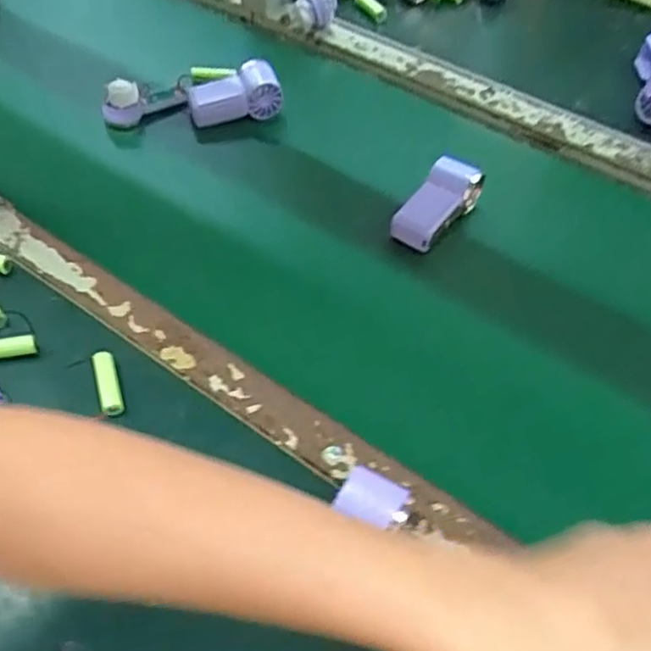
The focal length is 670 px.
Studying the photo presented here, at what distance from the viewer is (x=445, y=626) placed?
0.768 feet

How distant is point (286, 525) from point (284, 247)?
1.436 feet

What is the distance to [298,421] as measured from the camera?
487 mm

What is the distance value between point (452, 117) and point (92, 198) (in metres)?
0.384

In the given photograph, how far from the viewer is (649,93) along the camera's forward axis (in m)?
0.757

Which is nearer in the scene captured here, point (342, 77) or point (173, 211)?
point (173, 211)

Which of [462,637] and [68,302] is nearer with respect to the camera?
[462,637]

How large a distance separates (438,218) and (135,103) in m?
0.340

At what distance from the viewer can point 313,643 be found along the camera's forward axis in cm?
38.0

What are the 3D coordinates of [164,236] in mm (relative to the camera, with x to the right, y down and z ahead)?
(-166, -89, 690)

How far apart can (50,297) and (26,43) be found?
1.534 ft

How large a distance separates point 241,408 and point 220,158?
12.87 inches

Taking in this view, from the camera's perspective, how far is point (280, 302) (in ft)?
2.219

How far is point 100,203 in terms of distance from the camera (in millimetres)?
694

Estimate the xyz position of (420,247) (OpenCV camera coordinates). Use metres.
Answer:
(0.081, -0.065, 0.627)

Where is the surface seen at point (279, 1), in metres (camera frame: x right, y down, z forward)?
(-0.062, -0.384, 0.876)

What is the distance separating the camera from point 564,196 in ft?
2.398

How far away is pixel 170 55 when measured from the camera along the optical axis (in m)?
1.066

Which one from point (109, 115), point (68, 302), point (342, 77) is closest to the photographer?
point (68, 302)

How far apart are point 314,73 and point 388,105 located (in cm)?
10.0

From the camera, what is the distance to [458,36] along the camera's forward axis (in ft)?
3.003

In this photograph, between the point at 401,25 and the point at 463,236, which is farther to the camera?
the point at 401,25

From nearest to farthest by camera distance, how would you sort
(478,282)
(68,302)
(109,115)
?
(68,302) < (478,282) < (109,115)
